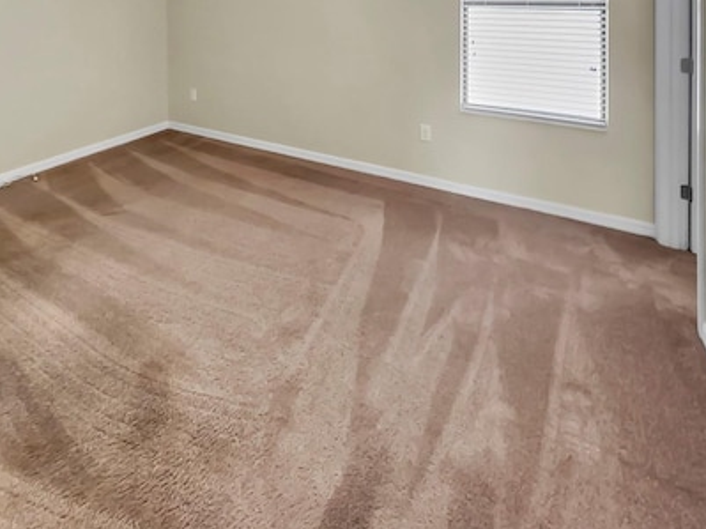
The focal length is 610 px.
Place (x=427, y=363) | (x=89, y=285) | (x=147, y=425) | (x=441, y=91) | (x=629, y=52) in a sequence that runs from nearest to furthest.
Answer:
(x=147, y=425)
(x=427, y=363)
(x=89, y=285)
(x=629, y=52)
(x=441, y=91)

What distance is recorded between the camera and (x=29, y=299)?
2880mm

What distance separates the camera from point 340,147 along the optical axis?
5.23 metres

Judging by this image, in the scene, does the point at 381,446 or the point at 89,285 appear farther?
the point at 89,285

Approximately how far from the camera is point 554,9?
13.1 feet

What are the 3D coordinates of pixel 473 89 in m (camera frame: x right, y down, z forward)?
(0.85, -1.25, 4.45)

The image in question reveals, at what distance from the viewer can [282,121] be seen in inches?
217

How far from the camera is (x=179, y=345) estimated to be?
2548 mm

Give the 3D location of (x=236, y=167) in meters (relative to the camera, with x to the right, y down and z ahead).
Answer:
(-1.01, -0.84, 5.19)

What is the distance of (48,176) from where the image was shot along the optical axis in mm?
4864

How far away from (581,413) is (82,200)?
3613 mm

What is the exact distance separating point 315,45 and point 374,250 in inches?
93.0

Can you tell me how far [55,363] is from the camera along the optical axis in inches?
93.6

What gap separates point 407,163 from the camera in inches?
192

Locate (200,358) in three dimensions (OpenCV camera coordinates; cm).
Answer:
(-63, 38, 247)

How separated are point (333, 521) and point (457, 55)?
3593 mm

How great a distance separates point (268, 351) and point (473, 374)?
83 cm

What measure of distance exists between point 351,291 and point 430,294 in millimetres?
395

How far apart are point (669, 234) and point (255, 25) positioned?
3.75 m

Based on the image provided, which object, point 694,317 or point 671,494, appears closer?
point 671,494

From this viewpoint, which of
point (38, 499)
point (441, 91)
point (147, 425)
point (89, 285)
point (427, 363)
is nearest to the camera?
point (38, 499)

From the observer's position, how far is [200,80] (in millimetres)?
5949

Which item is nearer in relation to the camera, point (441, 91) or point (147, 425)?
point (147, 425)
